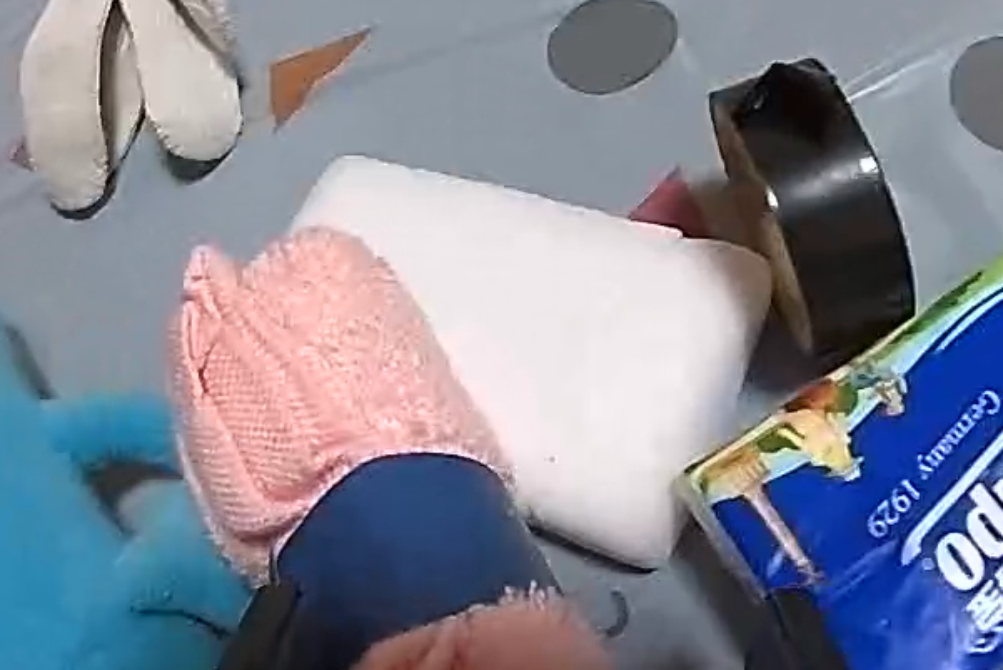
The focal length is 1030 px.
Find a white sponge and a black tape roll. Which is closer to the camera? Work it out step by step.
White sponge: at (559, 341), depth ≈ 16.7 cm
Black tape roll: at (818, 208), depth ≈ 14.4 cm
Compare the depths: 14.4 < 16.7
Answer: black tape roll
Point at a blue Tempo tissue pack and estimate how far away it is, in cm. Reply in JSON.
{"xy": [977, 475], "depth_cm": 13.5}
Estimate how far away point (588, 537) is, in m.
0.165
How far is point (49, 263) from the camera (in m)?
0.251
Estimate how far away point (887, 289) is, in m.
0.146
